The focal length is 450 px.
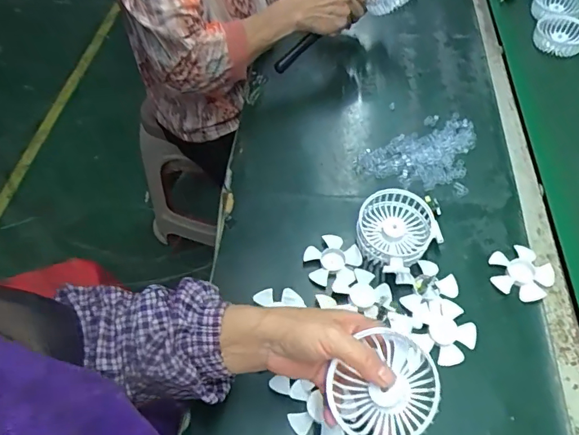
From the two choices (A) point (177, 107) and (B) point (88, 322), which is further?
(A) point (177, 107)

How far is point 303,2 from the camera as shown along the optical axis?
718 millimetres

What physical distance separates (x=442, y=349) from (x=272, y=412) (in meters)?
0.199

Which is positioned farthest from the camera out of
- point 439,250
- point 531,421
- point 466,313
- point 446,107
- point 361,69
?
point 361,69

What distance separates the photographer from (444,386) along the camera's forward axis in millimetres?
481

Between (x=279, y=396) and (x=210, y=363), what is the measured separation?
12.2cm

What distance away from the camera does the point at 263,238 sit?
2.053 feet

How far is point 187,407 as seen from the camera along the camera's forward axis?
0.474m

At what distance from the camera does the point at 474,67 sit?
0.804 metres

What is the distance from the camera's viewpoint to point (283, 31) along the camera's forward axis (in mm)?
721

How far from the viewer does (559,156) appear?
0.668 metres

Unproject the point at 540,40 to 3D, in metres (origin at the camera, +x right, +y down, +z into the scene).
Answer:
(0.473, -0.333, 0.844)

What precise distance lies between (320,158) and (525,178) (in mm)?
296

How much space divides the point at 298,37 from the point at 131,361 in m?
0.569

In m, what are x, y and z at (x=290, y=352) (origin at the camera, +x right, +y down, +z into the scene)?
(0.001, 0.113, 0.376)

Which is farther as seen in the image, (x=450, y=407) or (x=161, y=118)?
(x=161, y=118)

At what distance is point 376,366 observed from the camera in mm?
359

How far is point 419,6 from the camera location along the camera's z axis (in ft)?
3.117

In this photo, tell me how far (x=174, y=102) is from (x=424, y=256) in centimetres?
58.9

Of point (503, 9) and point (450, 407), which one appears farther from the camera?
point (503, 9)

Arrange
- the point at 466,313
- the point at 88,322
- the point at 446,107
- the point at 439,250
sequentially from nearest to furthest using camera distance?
1. the point at 88,322
2. the point at 466,313
3. the point at 439,250
4. the point at 446,107

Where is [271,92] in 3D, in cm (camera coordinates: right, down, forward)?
(-3.2, -21.8, 78.0)

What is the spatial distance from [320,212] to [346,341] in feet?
1.001
